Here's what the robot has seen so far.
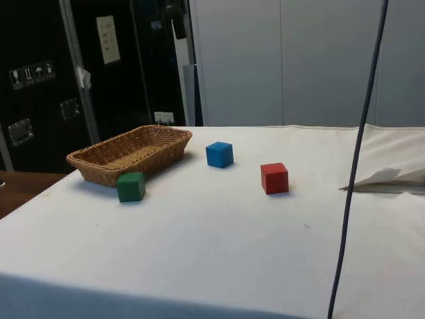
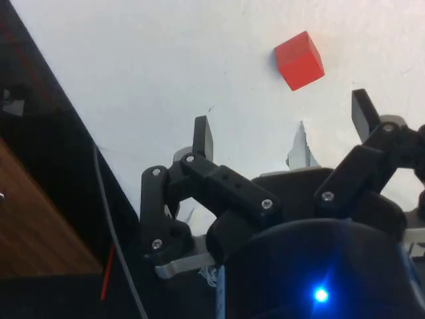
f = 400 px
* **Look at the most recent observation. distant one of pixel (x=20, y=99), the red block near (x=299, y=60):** pixel (x=20, y=99)
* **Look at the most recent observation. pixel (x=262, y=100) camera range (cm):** 65.3
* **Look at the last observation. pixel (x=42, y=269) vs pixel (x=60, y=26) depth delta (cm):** 63.1
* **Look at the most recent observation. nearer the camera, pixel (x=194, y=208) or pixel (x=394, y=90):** pixel (x=394, y=90)
